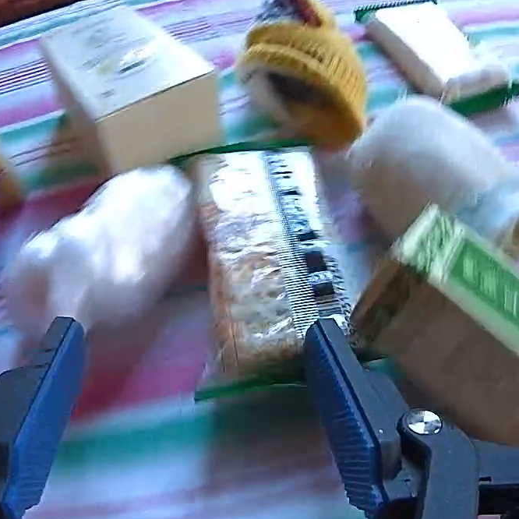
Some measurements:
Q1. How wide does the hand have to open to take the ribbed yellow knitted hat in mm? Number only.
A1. 64

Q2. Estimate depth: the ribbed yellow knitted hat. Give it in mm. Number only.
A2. 199

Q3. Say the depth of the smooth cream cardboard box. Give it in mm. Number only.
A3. 178

